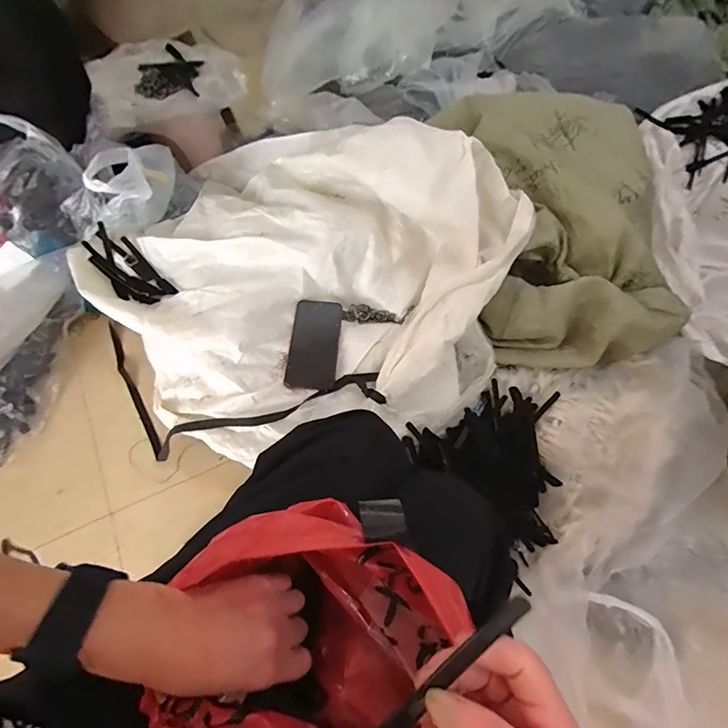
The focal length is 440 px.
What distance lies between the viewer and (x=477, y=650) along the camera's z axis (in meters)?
0.211

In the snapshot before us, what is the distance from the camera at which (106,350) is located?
2.711ft

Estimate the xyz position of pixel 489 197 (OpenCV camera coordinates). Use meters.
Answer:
(0.201, -0.269, 0.705)

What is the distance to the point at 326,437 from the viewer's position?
418mm

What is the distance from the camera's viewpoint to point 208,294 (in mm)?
720

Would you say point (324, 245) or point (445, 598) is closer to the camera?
point (445, 598)

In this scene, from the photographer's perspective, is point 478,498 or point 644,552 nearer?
point 478,498

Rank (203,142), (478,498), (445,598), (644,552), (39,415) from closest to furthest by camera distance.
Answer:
(445,598), (478,498), (644,552), (39,415), (203,142)

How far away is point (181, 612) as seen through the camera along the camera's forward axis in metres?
0.268

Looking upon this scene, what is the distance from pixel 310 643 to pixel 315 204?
657 millimetres

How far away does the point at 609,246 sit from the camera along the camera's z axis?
0.688 metres

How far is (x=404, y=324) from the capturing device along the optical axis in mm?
679

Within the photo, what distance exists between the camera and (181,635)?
262 mm

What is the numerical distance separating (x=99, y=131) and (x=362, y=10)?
688 mm

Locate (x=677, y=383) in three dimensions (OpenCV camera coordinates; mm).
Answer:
(460, 28, 642)

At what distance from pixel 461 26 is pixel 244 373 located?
3.920 feet

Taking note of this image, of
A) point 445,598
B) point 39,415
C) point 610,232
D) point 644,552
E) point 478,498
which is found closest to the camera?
point 445,598

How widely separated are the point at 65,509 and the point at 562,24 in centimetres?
164.7

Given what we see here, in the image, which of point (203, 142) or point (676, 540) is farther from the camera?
point (203, 142)

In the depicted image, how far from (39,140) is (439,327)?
2.275 feet

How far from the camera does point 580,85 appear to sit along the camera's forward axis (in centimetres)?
117.5

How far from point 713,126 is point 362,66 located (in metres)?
0.831

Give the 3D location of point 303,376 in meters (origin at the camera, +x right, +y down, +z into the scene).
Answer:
(-0.116, 0.023, 0.841)
